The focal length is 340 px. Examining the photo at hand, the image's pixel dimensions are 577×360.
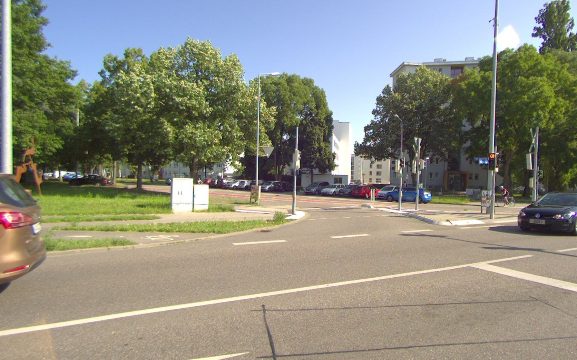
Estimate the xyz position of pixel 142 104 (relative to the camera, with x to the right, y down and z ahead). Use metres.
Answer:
(-11.16, -5.54, 26.20)

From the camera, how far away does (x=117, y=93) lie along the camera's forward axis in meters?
22.7

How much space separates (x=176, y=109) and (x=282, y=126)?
40619 mm

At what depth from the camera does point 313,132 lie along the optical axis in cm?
6514

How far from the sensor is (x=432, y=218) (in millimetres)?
14059

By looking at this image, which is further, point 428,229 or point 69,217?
point 428,229

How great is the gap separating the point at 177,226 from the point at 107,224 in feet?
18.3

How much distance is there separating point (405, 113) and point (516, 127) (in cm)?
1251

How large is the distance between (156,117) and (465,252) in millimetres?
20251

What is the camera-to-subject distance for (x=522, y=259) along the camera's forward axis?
22.2 feet

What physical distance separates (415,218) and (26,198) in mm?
13720

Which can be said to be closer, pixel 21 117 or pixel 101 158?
pixel 21 117

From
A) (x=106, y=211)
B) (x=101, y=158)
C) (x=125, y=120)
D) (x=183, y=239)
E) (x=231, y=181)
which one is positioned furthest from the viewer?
(x=231, y=181)

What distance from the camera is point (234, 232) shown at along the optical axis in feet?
32.4

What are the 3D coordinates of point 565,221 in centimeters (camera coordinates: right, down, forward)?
(942, 135, 1135)

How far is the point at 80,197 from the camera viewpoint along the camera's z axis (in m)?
4.33

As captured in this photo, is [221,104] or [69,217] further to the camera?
[221,104]

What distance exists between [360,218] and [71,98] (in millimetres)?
38166

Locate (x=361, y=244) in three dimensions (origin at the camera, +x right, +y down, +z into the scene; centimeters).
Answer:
(177, 150, 823)

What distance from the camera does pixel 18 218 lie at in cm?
384

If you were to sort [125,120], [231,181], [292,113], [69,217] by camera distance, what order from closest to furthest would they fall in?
[69,217], [125,120], [231,181], [292,113]

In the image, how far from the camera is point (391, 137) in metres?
45.5

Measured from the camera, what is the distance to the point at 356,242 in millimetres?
8369
